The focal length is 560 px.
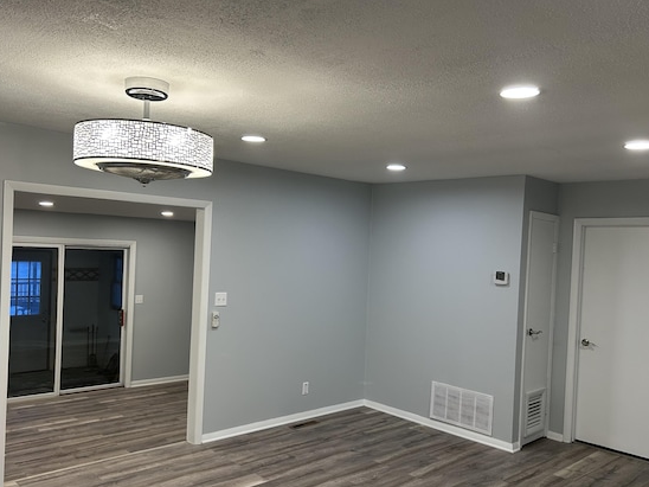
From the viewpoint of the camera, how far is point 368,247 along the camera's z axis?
6207 mm

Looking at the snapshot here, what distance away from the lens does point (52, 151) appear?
12.6ft

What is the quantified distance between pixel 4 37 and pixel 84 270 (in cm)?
545

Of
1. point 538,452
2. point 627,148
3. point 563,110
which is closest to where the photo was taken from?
point 563,110

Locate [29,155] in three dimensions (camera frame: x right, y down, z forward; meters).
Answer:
(-1.99, -0.59, 3.73)

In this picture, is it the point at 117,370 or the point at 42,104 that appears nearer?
the point at 42,104

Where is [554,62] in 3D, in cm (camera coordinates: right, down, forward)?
(85, -67, 212)

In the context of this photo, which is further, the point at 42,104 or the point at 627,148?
the point at 627,148

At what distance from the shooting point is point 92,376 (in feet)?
23.0

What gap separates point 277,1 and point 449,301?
14.0 feet

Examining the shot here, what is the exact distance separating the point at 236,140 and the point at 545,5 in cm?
261

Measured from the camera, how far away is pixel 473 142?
12.1ft

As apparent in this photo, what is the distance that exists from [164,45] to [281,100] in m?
0.82

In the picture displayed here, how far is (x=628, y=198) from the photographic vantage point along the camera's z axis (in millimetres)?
5042

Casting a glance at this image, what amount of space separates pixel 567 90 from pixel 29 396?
20.5 ft

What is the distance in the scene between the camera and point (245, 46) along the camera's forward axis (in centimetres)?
208

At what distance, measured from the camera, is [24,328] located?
6685mm

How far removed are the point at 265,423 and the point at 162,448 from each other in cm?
100

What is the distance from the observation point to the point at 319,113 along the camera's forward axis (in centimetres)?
305

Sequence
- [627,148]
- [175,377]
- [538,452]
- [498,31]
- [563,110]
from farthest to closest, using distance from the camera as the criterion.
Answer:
[175,377] > [538,452] > [627,148] > [563,110] > [498,31]

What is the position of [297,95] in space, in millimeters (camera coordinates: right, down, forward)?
(-129, -710, 2717)

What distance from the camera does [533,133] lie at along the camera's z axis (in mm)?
3347

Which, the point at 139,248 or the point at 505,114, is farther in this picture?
the point at 139,248
